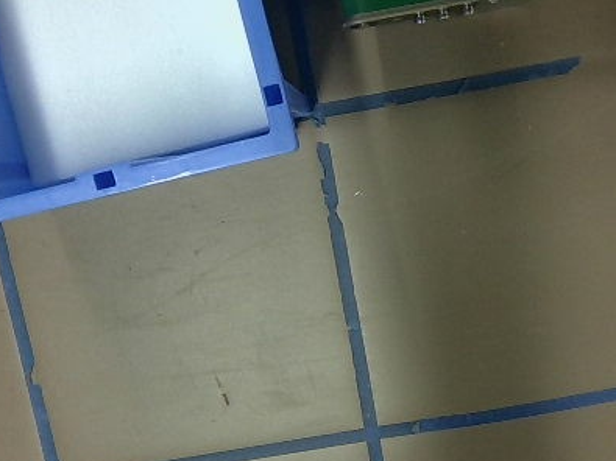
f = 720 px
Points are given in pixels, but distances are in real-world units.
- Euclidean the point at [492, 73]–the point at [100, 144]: 27.3 cm
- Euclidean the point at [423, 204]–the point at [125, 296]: 22.7 cm
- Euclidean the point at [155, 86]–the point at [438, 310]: 25.3 cm
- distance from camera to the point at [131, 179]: 38.2 cm
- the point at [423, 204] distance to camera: 50.8 cm
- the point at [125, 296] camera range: 53.9 cm
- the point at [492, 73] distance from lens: 49.0 cm
